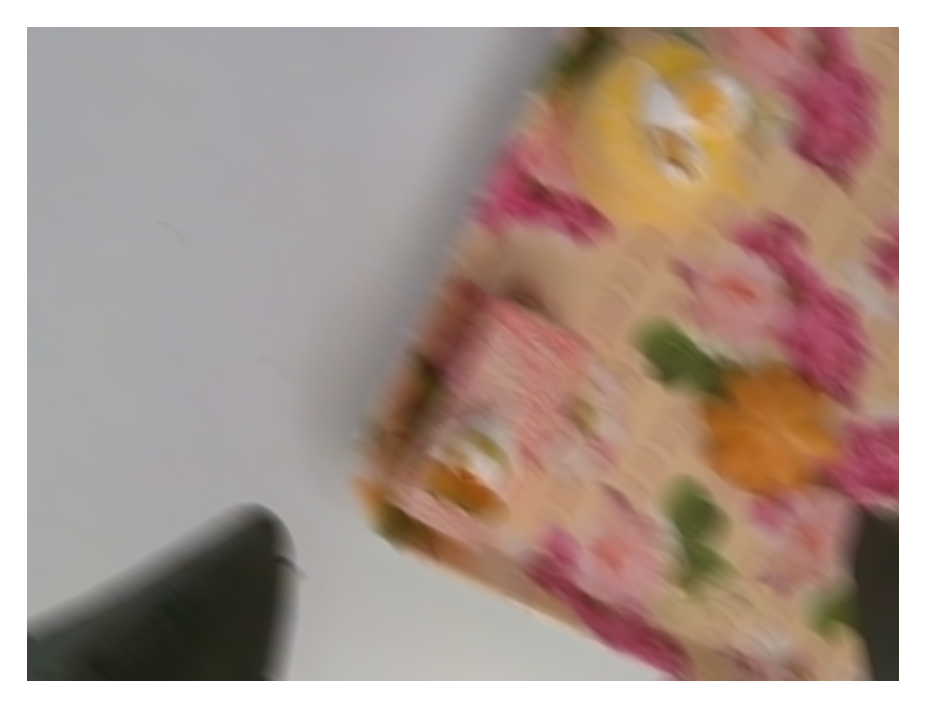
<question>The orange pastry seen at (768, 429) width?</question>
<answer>roughly 4.0 cm</answer>
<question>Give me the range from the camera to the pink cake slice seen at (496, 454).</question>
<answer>The pink cake slice seen at (496, 454) sits about 28.0 cm away.</answer>
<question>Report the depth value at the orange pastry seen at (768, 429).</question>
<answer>Close to 33.0 cm.</answer>
